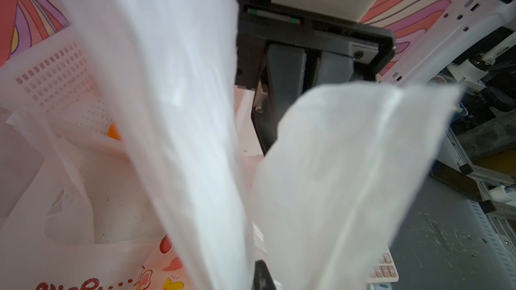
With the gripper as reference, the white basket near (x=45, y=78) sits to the left.
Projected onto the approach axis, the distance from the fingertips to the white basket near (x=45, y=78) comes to 29.0 cm.
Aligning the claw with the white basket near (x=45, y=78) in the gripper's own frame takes 33.8 cm to the left and 6.0 cm up.
